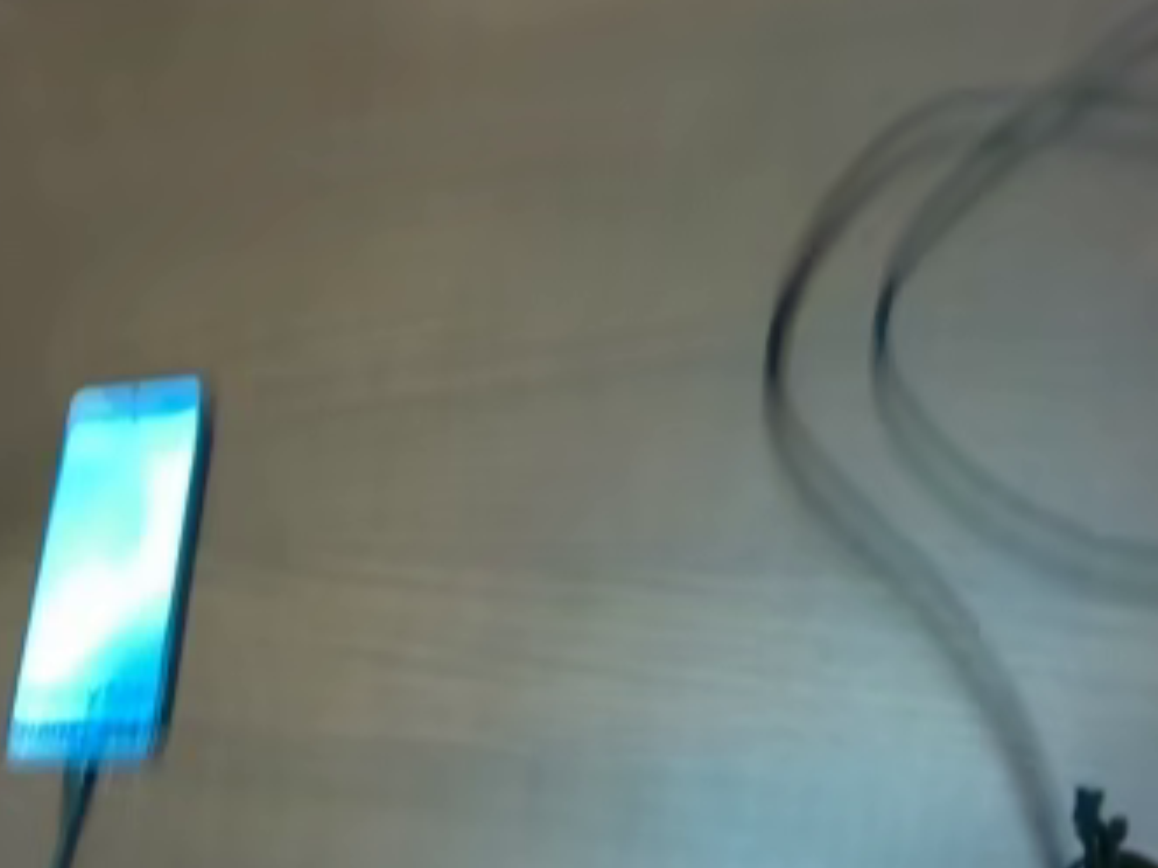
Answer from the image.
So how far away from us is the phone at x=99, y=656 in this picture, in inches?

19.0 inches

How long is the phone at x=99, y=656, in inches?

6.8 inches

